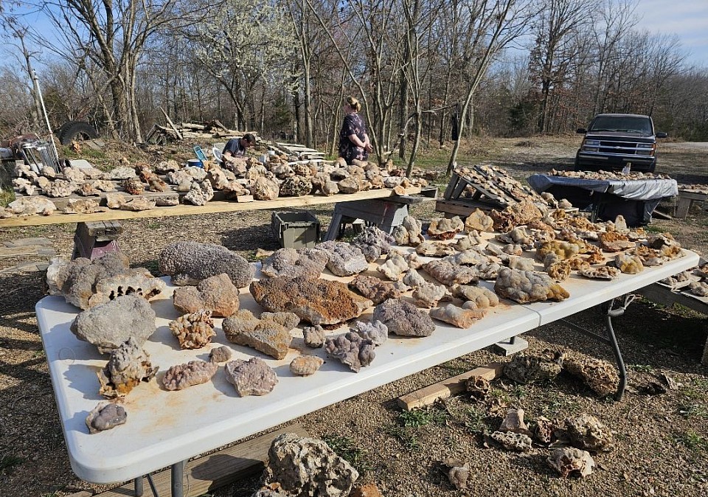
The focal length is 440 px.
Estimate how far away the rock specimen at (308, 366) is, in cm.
141.8
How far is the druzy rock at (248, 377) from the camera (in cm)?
132.9
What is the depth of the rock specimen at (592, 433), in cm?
244.5
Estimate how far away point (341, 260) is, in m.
2.309
